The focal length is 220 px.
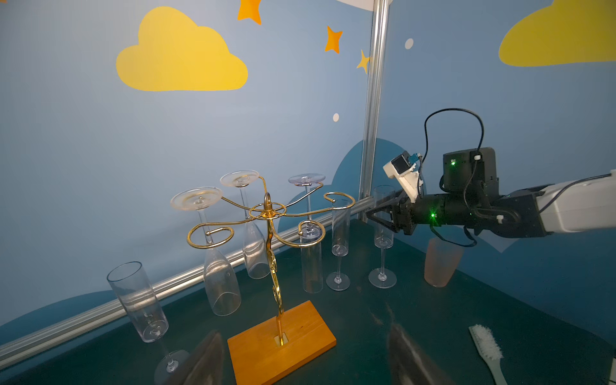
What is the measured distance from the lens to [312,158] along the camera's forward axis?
27.66 inches

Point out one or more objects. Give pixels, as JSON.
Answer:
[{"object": "wine glass rack", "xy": [268, 214]}]

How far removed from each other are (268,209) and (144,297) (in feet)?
0.817

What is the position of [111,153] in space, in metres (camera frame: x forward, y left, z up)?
(0.419, 0.373, 0.104)

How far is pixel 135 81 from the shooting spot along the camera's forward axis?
403mm

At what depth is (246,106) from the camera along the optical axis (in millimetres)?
532

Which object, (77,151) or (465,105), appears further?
(465,105)

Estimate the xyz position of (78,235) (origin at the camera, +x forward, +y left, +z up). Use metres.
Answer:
(0.434, 0.454, -0.046)

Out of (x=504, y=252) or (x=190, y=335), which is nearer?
(x=190, y=335)

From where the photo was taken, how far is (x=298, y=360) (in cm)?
42.3

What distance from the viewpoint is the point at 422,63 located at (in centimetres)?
60.7

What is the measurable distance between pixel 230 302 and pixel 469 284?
63.1cm

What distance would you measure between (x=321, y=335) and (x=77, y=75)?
62.7cm

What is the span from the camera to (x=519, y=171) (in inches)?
20.16

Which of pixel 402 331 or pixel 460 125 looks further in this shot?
pixel 460 125

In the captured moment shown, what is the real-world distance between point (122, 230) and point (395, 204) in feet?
1.937

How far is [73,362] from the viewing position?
44.7cm

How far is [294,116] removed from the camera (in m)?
0.614
